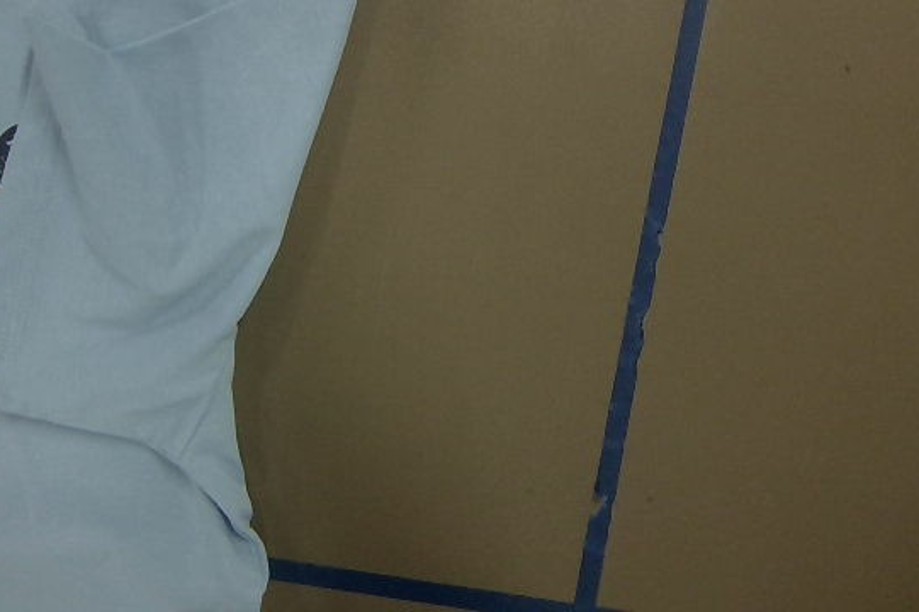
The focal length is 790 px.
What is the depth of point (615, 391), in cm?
35.2
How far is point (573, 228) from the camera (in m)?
0.353
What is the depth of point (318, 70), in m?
0.340
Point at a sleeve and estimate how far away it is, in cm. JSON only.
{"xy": [160, 148], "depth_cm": 34.2}
